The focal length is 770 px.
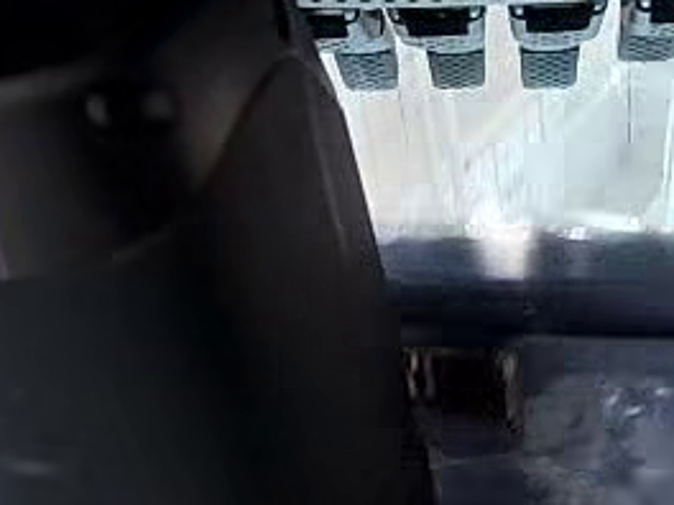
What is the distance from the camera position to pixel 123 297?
0.06m

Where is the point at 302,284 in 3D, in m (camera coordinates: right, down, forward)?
(-0.002, 0.002, 0.060)

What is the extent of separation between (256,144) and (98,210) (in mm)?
11

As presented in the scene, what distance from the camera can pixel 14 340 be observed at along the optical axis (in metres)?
0.06

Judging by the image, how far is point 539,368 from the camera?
0.330ft

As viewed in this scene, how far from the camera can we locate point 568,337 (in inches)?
3.87

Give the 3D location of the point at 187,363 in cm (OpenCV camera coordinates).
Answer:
(-1.1, 0.8, 5.9)

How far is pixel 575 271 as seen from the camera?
96mm

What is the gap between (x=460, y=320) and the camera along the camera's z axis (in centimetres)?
10.0

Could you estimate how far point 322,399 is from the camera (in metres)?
0.07

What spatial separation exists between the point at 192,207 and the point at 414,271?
5.2 cm

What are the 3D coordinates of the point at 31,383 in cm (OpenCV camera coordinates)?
(-2.2, 0.9, 6.2)

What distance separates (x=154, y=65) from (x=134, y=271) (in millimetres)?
14

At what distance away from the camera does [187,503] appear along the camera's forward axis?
61 mm

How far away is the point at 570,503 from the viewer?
0.347ft
